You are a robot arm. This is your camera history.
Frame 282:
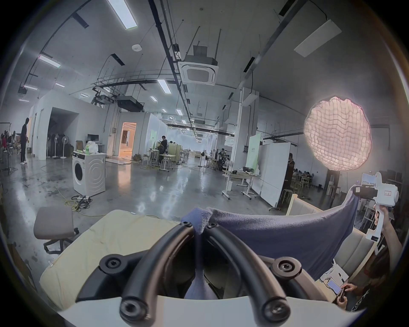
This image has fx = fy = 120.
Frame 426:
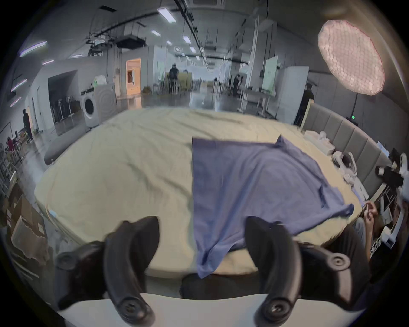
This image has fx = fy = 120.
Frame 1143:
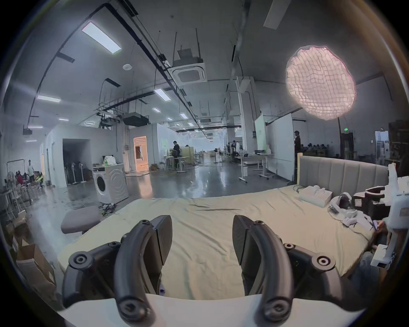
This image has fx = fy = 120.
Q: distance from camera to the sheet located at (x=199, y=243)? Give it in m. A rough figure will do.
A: approximately 0.5 m
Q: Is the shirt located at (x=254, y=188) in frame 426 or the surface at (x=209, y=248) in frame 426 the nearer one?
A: the surface at (x=209, y=248) in frame 426
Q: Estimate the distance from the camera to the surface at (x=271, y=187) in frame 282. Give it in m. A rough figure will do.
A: approximately 3.1 m
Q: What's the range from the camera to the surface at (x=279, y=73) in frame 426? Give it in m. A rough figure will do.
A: approximately 2.8 m
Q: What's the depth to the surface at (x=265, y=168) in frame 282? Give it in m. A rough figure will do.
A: approximately 3.7 m
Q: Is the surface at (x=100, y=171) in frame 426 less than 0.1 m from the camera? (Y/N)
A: N
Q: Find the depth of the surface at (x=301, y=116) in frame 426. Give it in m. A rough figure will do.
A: approximately 2.3 m
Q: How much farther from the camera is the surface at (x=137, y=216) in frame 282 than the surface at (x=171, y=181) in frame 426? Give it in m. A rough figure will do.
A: 0.7 m
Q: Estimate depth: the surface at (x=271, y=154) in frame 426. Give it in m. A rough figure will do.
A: approximately 0.5 m
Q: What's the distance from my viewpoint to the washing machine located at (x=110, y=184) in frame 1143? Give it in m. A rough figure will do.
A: approximately 2.0 m
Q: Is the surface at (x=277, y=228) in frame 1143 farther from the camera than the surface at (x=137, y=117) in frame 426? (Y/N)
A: N
